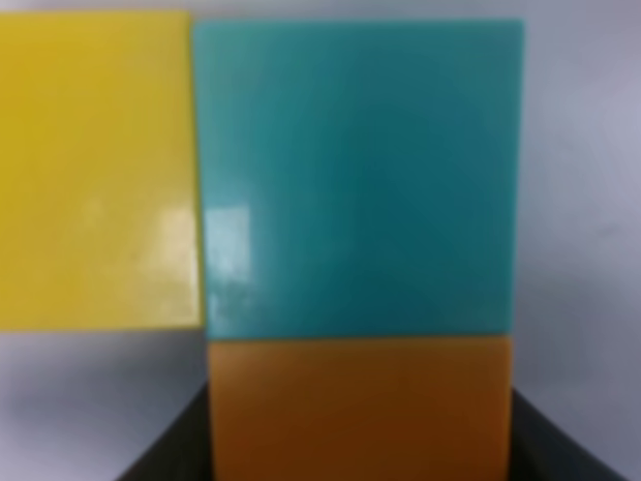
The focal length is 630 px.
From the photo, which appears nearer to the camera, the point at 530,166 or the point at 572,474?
the point at 572,474

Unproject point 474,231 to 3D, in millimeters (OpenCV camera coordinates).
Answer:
(22, -1, 89)

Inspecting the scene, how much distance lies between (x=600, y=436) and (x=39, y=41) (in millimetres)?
95

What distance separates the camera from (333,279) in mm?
91

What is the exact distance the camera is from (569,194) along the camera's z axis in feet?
0.39

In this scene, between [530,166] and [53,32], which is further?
[530,166]

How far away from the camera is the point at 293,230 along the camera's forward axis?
9.0cm

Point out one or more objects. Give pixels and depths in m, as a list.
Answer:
- orange cube (358, 408): 0.094 m
- teal cube (358, 175): 0.088 m
- yellow cube (90, 170): 0.089 m

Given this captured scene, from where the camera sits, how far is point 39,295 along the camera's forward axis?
9.0cm

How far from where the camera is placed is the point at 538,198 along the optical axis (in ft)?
0.39

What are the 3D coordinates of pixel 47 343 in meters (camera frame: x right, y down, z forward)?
(-0.053, 0.020, 0.125)

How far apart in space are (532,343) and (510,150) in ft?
0.17

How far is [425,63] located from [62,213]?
0.178 ft

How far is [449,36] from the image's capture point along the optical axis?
84 millimetres

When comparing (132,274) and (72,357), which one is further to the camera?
(72,357)

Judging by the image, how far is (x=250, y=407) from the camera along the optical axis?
0.09m

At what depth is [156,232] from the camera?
0.296ft
